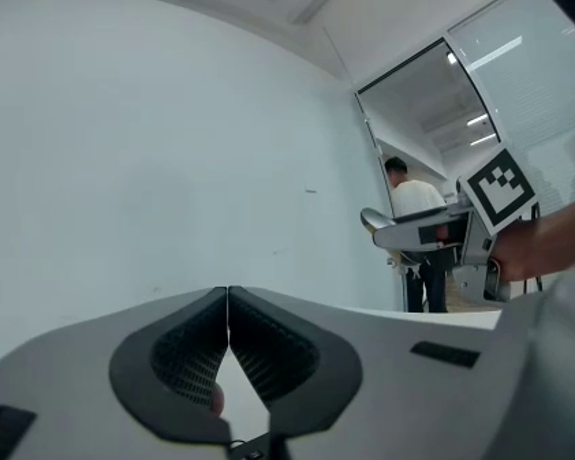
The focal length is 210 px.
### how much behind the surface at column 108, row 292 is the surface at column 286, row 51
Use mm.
Something like 712 millimetres.

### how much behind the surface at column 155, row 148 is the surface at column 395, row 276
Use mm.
Something like 1194 millimetres.

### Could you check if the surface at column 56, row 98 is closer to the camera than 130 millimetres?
No.

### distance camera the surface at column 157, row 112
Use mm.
Roughly 567 millimetres.

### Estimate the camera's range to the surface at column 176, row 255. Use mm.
Roughly 606 millimetres from the viewpoint.

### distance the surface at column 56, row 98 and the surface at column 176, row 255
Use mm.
roughly 700 millimetres

